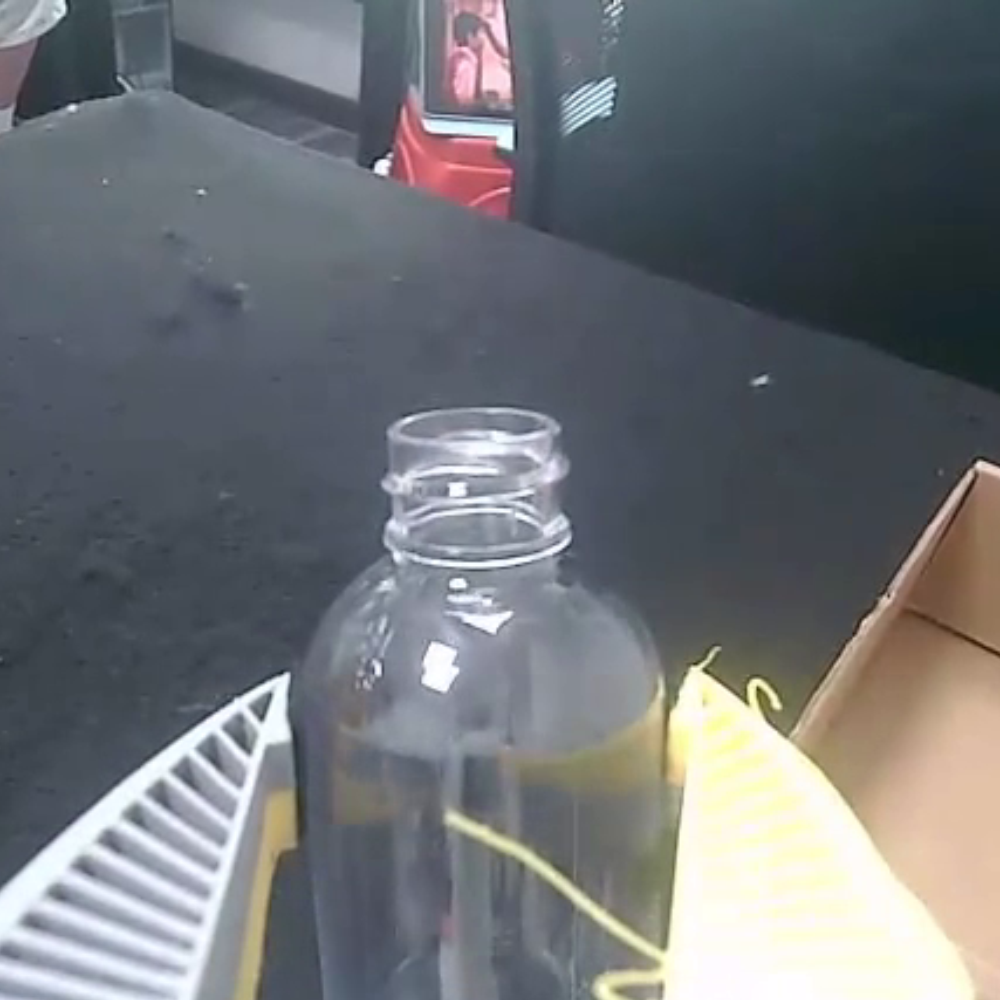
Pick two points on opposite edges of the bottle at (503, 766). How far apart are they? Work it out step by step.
Physical size ≈ 4.0 cm
Endpoints: (300, 771), (660, 763)
Size in the image = √((660 − 300)² + (771 − 763)²) = 360 px
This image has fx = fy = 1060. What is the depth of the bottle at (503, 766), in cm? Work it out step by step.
Distance = focal length × physical size ÷ size in the image = 1060 × 4.0 ÷ 360 = 11.8 cm
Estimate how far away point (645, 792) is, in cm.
11.5
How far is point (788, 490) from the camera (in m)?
0.352
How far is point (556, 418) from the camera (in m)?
0.372
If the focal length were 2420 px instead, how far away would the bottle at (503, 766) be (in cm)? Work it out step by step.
Distance = focal length × physical size ÷ size in the image = 2420 × 4.0 ÷ 360 = 26.9 cm
